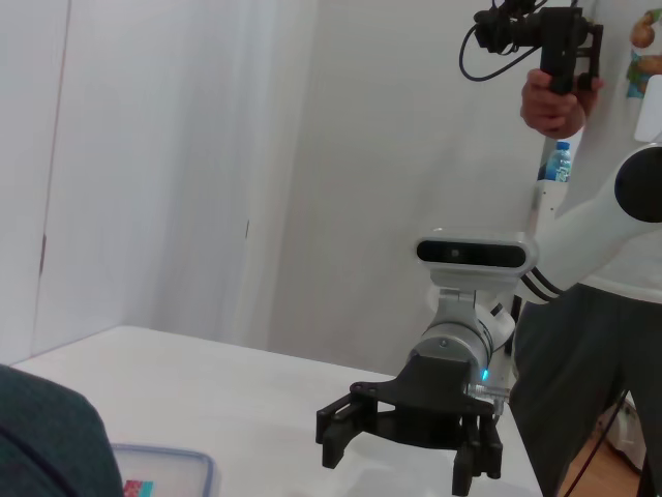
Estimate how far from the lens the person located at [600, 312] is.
108.0 cm.
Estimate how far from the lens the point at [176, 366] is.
82.5 cm.
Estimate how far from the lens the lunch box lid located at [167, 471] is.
53.9 cm.
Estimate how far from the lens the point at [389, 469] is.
60.3 cm.
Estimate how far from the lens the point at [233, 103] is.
120.2 cm.
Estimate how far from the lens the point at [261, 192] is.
148.5 cm.
